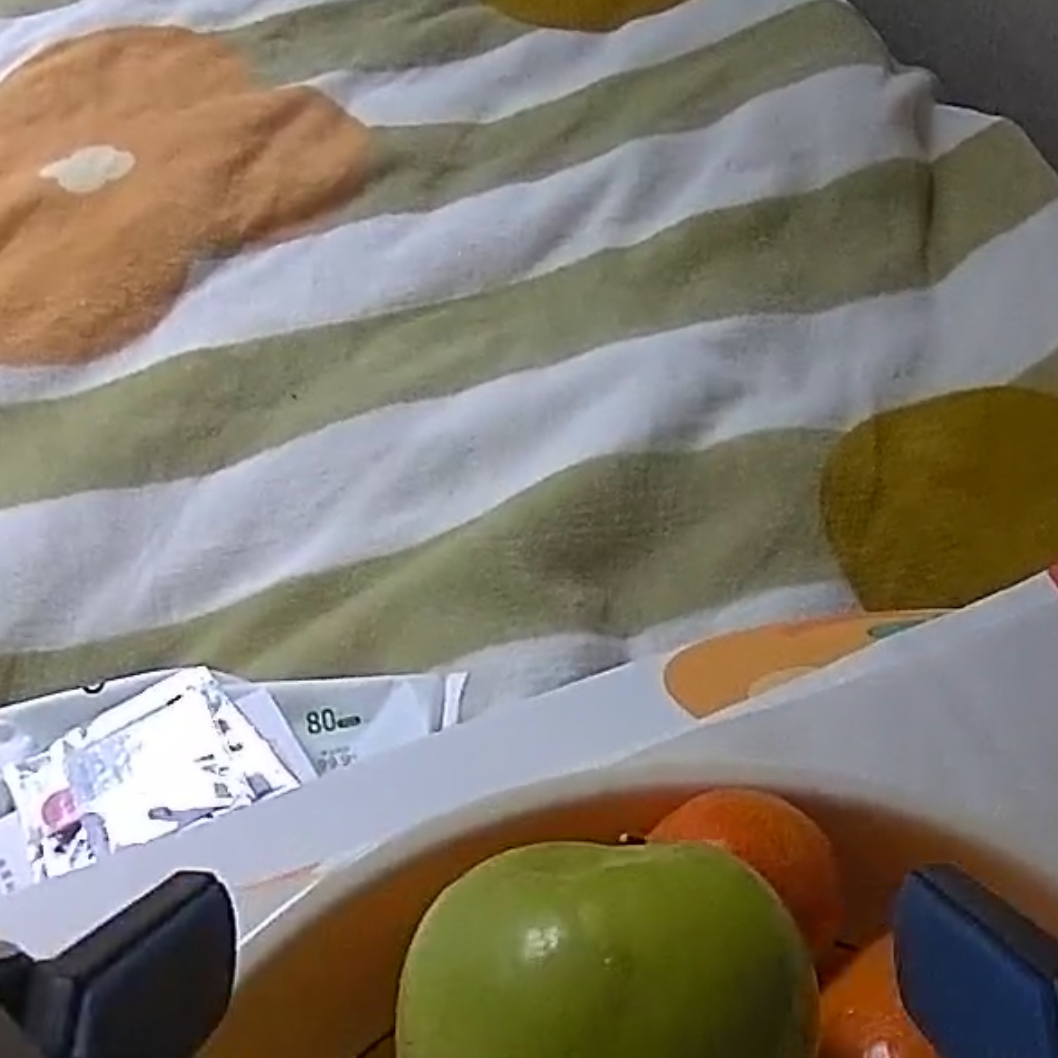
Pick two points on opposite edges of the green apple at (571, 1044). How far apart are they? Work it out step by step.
Real size ≈ 5.2 cm
Edges: (394, 1044), (815, 1044)
Size in pixels = 815 - 394 = 421 px
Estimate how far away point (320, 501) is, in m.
0.542
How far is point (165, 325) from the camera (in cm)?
59.9
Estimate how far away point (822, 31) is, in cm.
72.3
